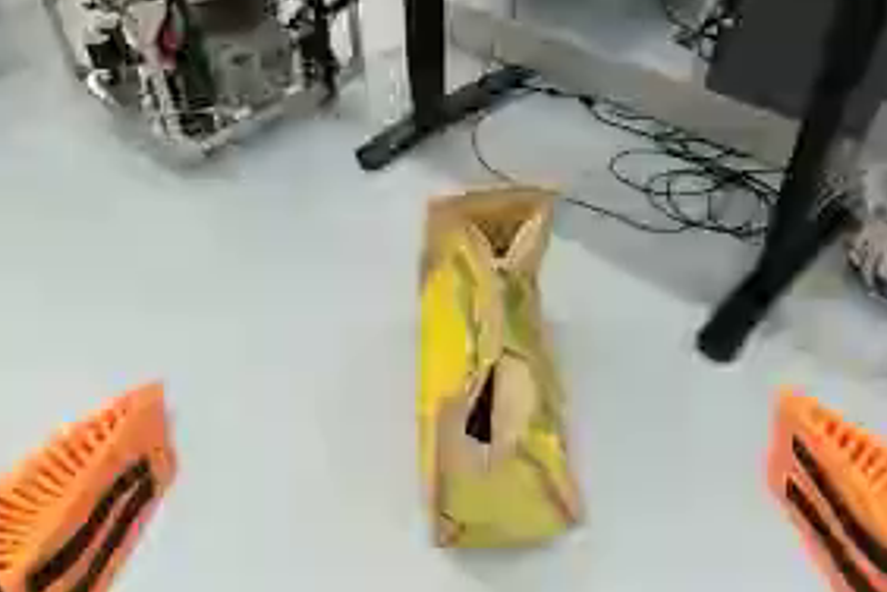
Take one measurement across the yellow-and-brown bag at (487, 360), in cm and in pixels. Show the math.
Physical size ≈ 50.0 cm
Edges: (471, 191), (506, 545)
Apparent size = √((506 − 471)² + (545 − 191)²) = 356 px
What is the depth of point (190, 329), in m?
1.358
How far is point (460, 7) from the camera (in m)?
2.087
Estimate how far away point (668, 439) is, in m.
1.177
